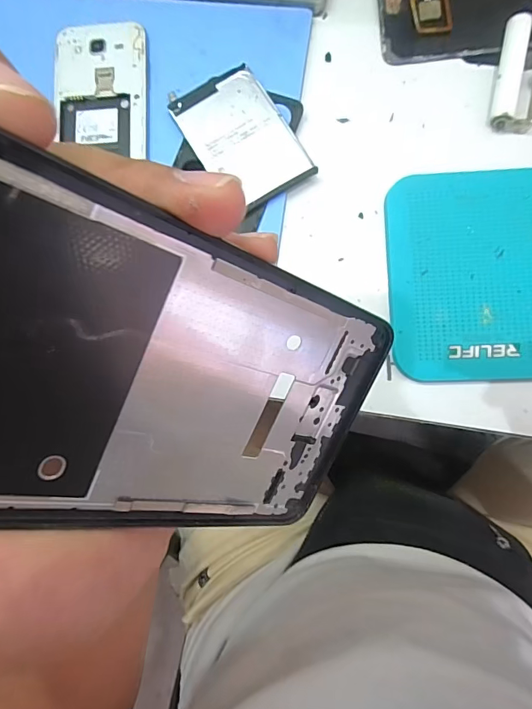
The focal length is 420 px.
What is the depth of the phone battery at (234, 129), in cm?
29.0
